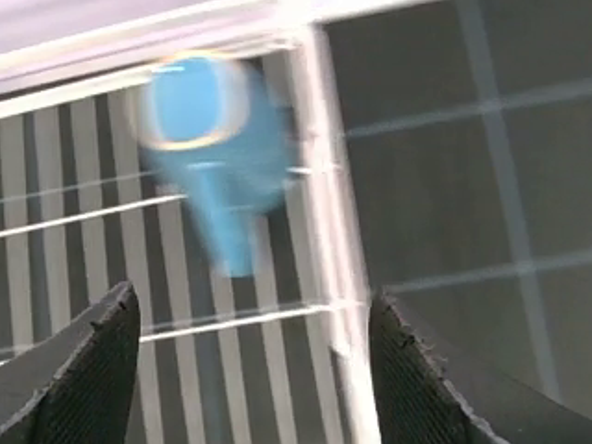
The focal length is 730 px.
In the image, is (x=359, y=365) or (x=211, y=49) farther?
(x=211, y=49)

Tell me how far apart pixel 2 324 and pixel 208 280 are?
0.148 metres

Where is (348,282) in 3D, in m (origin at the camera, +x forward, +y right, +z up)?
(0.468, 0.033, -0.038)

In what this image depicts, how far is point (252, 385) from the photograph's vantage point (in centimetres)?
46.4

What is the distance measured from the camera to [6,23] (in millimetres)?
479

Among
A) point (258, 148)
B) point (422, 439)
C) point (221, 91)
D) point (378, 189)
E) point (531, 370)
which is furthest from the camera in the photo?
point (378, 189)

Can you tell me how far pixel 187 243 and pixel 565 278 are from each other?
0.795 feet

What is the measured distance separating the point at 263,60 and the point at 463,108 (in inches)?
5.48

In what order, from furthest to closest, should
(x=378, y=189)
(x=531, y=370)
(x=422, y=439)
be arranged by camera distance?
(x=378, y=189) → (x=531, y=370) → (x=422, y=439)

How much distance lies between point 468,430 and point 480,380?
0.81 inches

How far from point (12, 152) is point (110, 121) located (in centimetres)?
7.6

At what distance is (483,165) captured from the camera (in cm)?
47.3

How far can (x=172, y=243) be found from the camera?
0.491 m

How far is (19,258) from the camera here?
1.631 feet

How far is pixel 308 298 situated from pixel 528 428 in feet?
1.273

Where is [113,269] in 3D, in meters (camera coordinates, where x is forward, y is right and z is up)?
(0.494, -0.125, -0.032)

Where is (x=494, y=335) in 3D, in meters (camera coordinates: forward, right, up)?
(0.451, 0.122, -0.070)

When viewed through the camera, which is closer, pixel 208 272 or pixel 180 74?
pixel 180 74

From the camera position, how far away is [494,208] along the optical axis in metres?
0.466

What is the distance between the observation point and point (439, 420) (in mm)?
89

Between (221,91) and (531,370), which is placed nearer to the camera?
(221,91)

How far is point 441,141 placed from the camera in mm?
480

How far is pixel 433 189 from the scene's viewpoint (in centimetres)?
47.5
